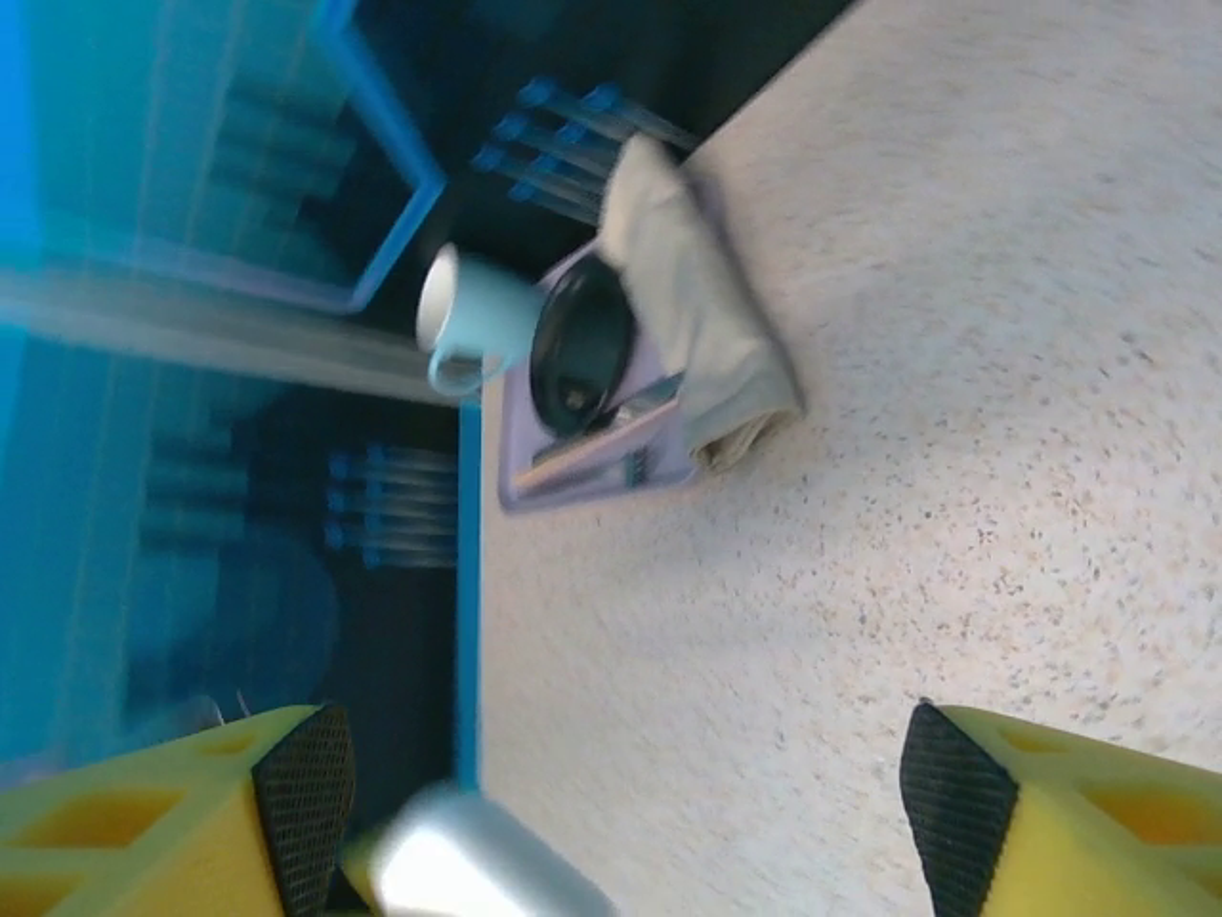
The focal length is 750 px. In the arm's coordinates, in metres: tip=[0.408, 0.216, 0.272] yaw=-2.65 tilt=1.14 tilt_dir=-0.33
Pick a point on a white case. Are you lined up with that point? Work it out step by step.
White case: pixel (470, 864)
Going straight down, the gripper lands: right of the image
Offset right in the image ≈ -0.090 m
Offset up in the image ≈ -0.032 m
Image right, in the arm's axes = (cos(yaw), sin(yaw)) = (cos(-2.65), sin(-2.65)) = (-0.882, -0.472)
Image up, in the arm's axes = (-sin(yaw), cos(yaw)) = (0.472, -0.882)
Move = offset right * image right + offset up * image up = -0.090 * (-0.882, -0.472) + (-0.032) * (0.472, -0.882) = (0.064, 0.071) m
New position = tip + move = (0.408, 0.216) + (0.064, 0.071) = (0.472, 0.287) m
Distance to move = sqrt(0.064^2 + 0.071^2) = 0.096 m
Lined up (within 0.02 m)? 0.096 >= 0.02, so no
